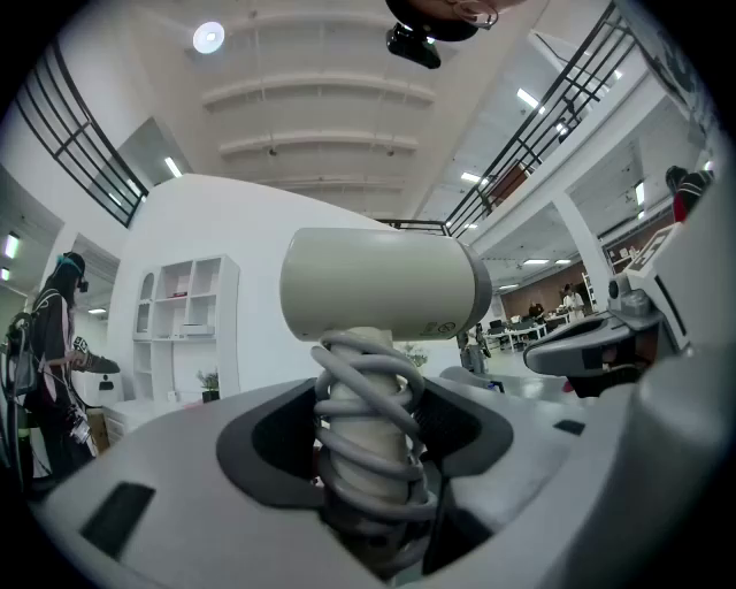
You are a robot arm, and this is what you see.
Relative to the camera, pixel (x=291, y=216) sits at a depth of 1.53 m.
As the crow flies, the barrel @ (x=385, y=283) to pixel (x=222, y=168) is 5.86 m.
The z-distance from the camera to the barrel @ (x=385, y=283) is 0.10 m.
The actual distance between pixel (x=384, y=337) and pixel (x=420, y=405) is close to 0.05 m.
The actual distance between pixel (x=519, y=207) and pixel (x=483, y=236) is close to 0.95 m.
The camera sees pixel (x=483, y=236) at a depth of 3.11 m.
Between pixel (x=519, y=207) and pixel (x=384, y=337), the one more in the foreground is pixel (x=384, y=337).
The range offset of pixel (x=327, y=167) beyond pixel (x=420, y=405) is 4.12 m.
